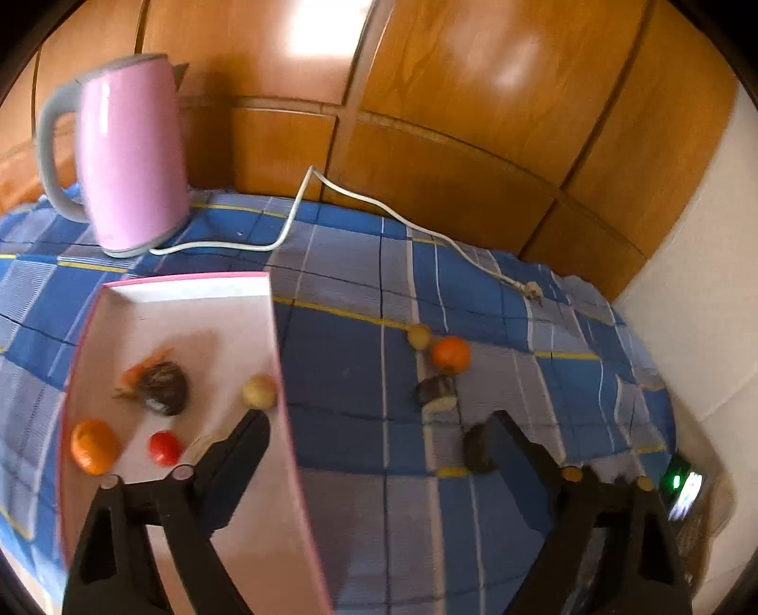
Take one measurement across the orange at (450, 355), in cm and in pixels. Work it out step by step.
Actual size ≈ 3.8 cm
Endpoints: (430, 355), (470, 355)
Size in the image = 470 − 430 = 40 px
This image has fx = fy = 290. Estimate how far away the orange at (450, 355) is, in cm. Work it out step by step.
Depth = focal length × actual size ÷ size in the image = 290 × 3.8 ÷ 40 = 27.6 cm
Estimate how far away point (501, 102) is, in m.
0.288
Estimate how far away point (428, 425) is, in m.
0.239
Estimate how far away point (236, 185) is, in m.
0.383
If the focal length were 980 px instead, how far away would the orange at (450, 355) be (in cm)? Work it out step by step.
Depth = focal length × actual size ÷ size in the image = 980 × 3.8 ÷ 40 = 93.1 cm
